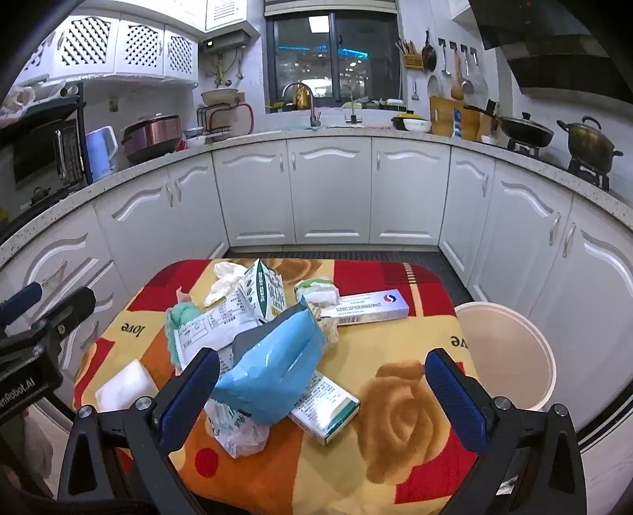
Prompt: Could you work out the distance between the spot at (x=213, y=209) and the spot at (x=201, y=210) in mm? Reply in plain English.
Response: Taking depth into account, the spot at (x=213, y=209) and the spot at (x=201, y=210) are 133 mm apart.

Prompt: Depth to the spot at (x=445, y=235), please. Use mm. Reply in plain English.
Response: As far as I can tell, the spot at (x=445, y=235) is 1335 mm from the camera.

Prompt: camera distance: the spot at (x=201, y=210) less than the spot at (x=408, y=290)? Reply YES or NO.
Response: NO.

Prompt: Looking at this photo, what's the depth of the spot at (x=209, y=369) in mm? Reply in plain English.
Response: The spot at (x=209, y=369) has a depth from the camera of 94 mm.

Prompt: Please tell me the depth of the spot at (x=287, y=417) as seen from the camera. Use mm. Reply in plain English.
Response: The estimated depth of the spot at (x=287, y=417) from the camera is 217 mm.

Prompt: please estimate depth for the spot at (x=342, y=420)
Use mm. Reply in plain English.
Response: The spot at (x=342, y=420) appears at a camera distance of 192 mm.

